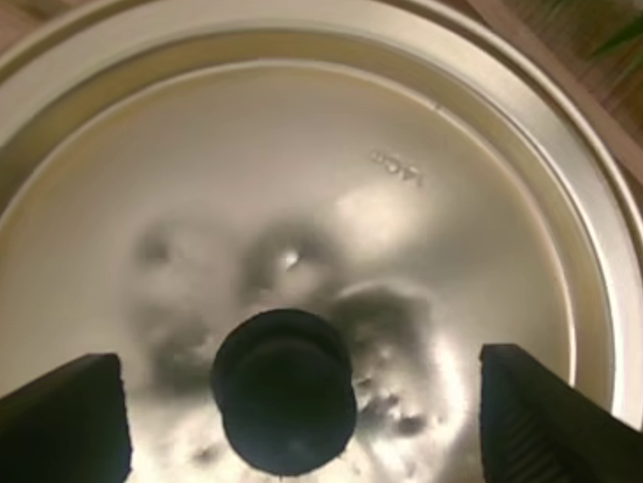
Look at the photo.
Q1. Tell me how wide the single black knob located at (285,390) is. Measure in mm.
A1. About 24 mm.

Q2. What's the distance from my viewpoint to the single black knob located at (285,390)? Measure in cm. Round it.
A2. About 12 cm.

